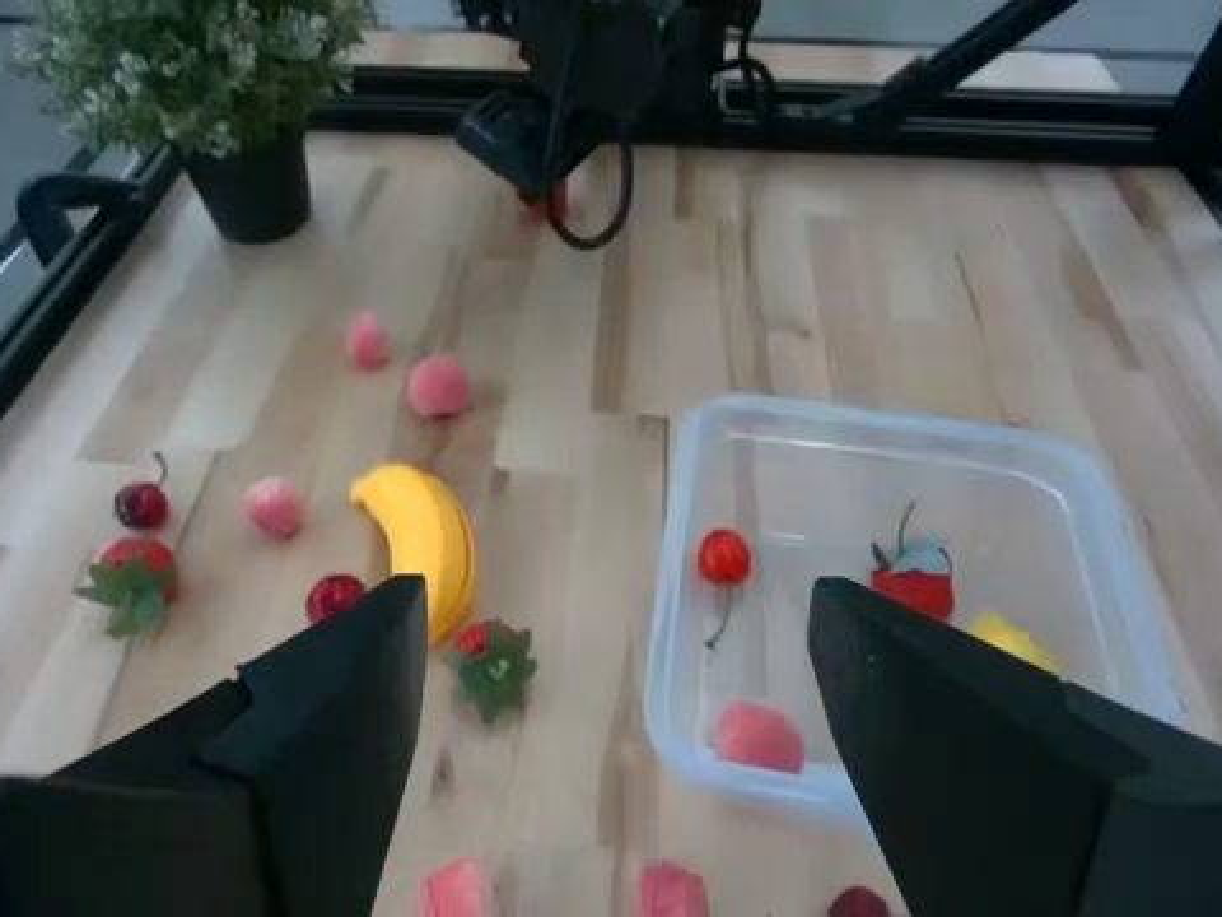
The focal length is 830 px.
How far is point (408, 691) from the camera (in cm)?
9.5
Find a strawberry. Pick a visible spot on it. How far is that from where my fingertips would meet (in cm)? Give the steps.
Where the fingertips would meet: pixel (623, 612), depth ≈ 11.0 cm
Strawberry: pixel (128, 587), depth ≈ 35.0 cm
Forward = object depth − fingertip depth = 35.0 − 11.0 = 24.0 cm
Right of the fingertips ≈ -18.9 cm
Down from the fingertips ≈ 3.2 cm
Total distance = √(forward² + right² + down²) = √(24.0² + (-18.9)² + 3.2²) = 30.7 cm
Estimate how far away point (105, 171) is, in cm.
56.5
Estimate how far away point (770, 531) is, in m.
0.39
